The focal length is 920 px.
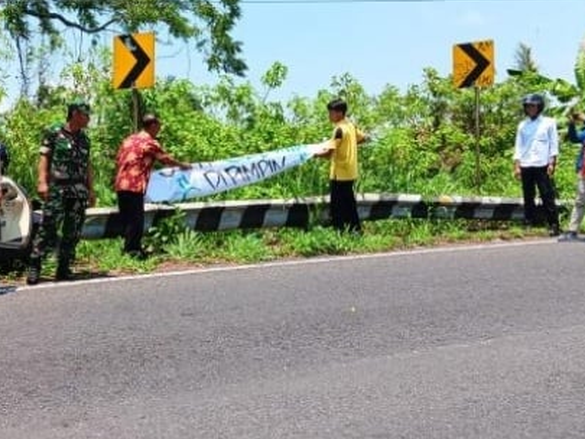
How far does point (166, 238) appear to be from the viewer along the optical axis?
31.5ft

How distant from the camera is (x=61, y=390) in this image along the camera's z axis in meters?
5.02

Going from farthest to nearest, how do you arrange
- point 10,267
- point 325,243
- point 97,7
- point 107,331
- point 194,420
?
1. point 97,7
2. point 325,243
3. point 10,267
4. point 107,331
5. point 194,420

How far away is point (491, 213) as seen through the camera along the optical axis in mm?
11924

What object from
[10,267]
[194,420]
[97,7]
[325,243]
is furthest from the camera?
[97,7]

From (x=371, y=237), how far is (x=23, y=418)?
250 inches

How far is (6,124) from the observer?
34.3 feet

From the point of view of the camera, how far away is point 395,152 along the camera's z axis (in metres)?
13.0

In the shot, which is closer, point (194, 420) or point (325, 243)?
point (194, 420)

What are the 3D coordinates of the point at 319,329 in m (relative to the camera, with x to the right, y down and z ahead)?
(0.19, 0.77, 6.38)

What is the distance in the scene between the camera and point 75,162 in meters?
8.06

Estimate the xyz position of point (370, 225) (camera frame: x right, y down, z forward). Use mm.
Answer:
(955, 79, 11241)

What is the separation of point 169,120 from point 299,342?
21.3 feet

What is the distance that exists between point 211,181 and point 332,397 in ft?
19.0

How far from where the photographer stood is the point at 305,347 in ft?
19.5

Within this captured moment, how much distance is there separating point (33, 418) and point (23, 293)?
9.75ft

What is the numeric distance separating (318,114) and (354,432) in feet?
29.4

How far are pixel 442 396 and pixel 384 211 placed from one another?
6137 millimetres

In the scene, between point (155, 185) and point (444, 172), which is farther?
point (444, 172)

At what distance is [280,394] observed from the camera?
197 inches

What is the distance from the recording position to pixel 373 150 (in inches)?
515

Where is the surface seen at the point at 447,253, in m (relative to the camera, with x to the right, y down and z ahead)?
(1.65, 0.36, 9.80)

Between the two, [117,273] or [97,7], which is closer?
[117,273]
